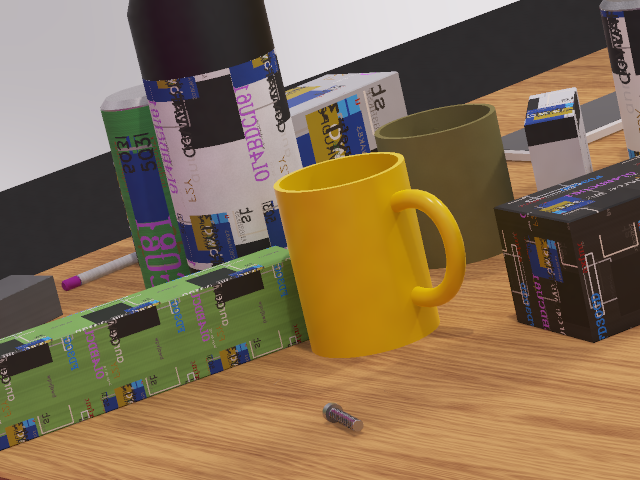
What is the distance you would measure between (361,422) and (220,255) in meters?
0.23

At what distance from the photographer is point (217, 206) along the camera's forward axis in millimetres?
1280

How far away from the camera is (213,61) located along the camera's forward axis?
125.9 centimetres

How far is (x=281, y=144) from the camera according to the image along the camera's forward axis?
128.6 centimetres

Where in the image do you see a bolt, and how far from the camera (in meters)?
[341, 417], 1.102 meters

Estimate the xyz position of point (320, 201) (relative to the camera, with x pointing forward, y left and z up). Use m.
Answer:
(1.193, 0.000, 0.020)

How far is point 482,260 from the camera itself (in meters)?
1.34

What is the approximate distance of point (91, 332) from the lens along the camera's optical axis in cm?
120.7

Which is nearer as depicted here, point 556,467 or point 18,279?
point 556,467

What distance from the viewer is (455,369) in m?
1.16

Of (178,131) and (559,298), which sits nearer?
(559,298)

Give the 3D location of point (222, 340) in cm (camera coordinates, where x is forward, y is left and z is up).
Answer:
(124.0, 5.2, -5.4)

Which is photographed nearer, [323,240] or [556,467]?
[556,467]

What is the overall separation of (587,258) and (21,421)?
11.92 inches

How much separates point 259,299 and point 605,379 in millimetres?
231

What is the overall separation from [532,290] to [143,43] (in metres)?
0.26

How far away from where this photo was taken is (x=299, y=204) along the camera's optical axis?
1.20 meters

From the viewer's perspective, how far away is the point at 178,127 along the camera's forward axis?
127.4 centimetres
